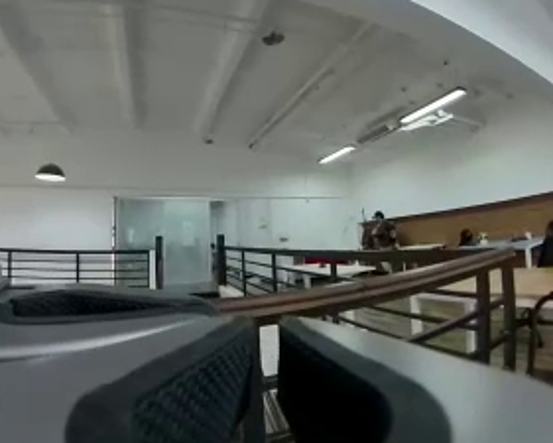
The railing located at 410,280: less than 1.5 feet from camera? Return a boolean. false
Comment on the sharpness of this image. The image is rather soft and grainy, with little fine detail in the background.
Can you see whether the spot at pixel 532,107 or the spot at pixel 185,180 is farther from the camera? spot at pixel 185,180
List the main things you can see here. Gripper fingers, railings, tables, ceiling lights, glass partition, person
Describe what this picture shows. A wide-angle view past dark gripper fingers shows a white-walled room with metal railings, tables, a glass partition and ceiling lights, with a person in the background.
